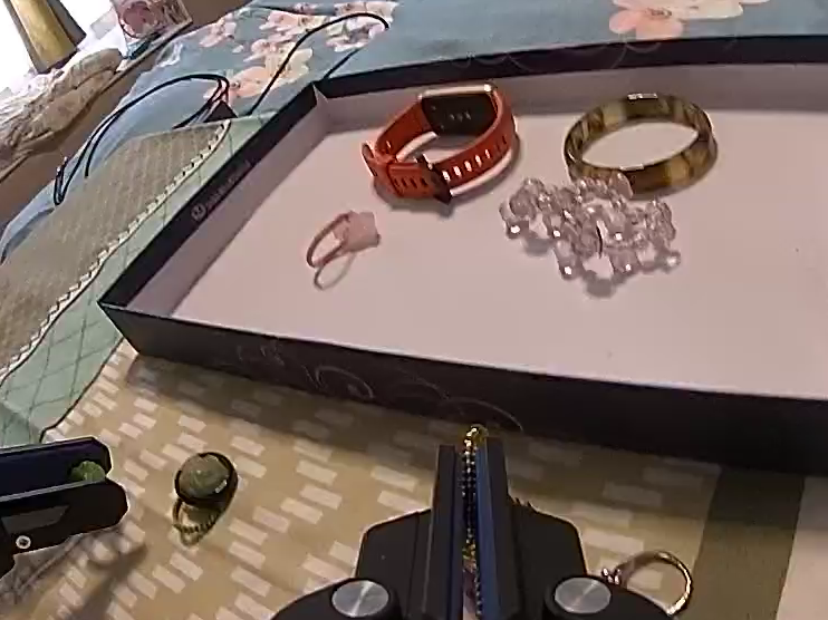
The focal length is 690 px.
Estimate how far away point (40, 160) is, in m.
1.875
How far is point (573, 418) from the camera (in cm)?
17.4
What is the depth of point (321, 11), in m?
1.019
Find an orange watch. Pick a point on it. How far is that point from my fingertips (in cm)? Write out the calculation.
Where the fingertips would meet: pixel (466, 485), depth ≈ 12.9 cm
Orange watch: pixel (472, 110), depth ≈ 31.3 cm
Ahead = object depth - fingertip depth = 31.3 - 12.9 = 18.4 cm
Right of the fingertips ≈ 0.4 cm
Down from the fingertips ≈ -12.3 cm
Total distance = √(ahead² + right² + down²) = √(18.4² + 0.4² + (-12.3)²) = 22.1 cm
